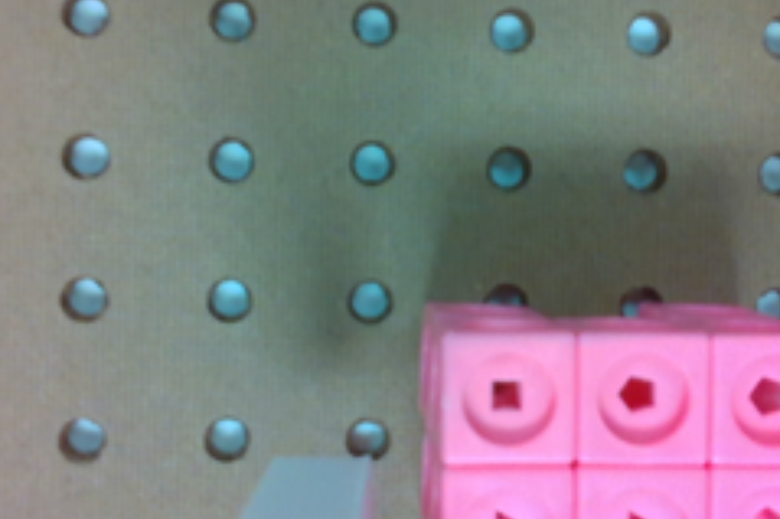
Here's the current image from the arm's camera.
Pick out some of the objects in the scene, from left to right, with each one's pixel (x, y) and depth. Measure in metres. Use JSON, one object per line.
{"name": "pink plastic block", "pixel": [438, 318], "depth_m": 0.161}
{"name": "pink plastic block", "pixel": [504, 396], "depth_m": 0.148}
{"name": "pink plastic block", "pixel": [641, 383], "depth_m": 0.150}

